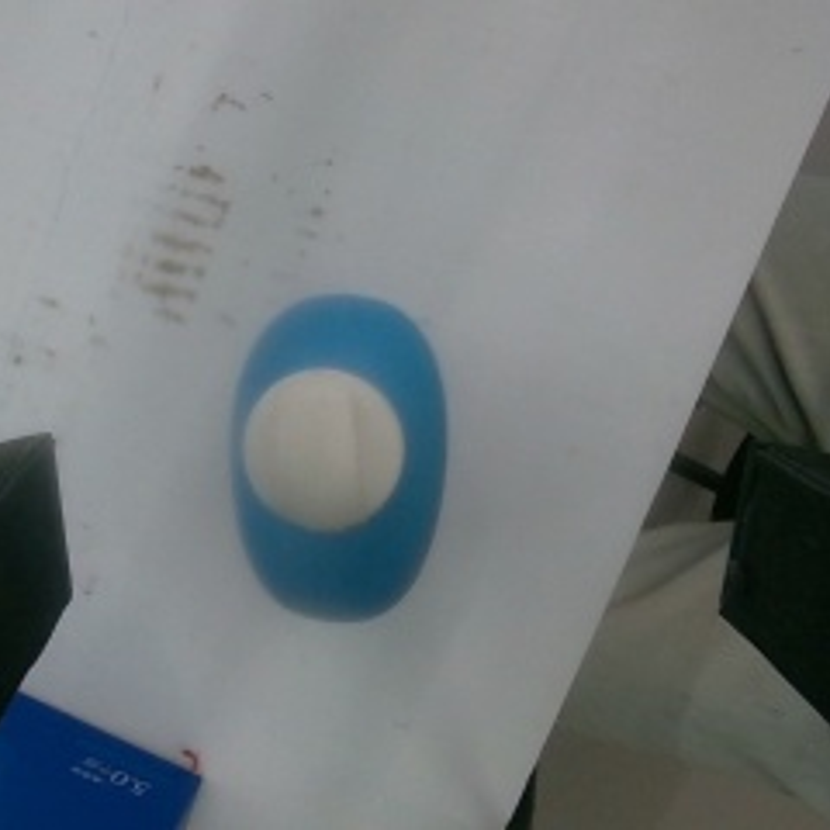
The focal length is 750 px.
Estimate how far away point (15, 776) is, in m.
0.312
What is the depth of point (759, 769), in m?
0.430
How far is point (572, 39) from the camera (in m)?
0.323
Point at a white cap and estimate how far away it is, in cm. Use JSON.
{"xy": [323, 454], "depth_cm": 15.0}
